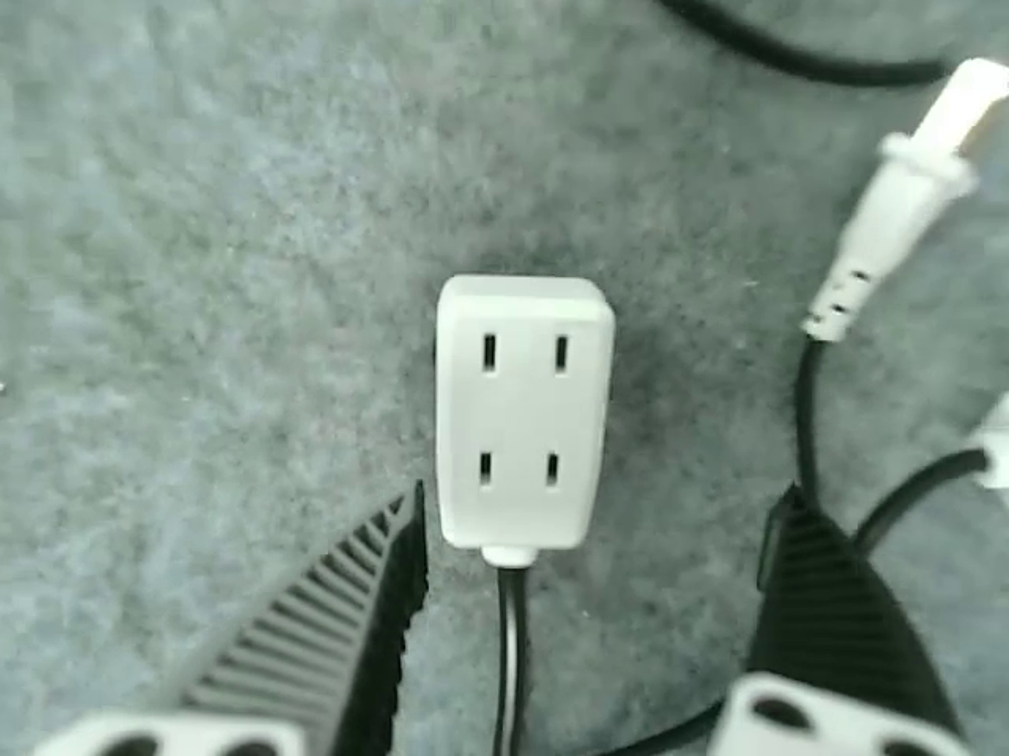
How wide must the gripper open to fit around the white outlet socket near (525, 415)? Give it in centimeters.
2.6 centimeters
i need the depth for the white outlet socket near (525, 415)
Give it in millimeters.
108 millimeters
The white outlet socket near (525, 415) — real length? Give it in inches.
1.9 inches
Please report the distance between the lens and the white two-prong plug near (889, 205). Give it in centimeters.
12.1 centimeters
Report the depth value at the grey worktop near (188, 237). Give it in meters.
0.124 meters
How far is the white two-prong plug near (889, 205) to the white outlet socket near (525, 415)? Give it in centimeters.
7.2 centimeters
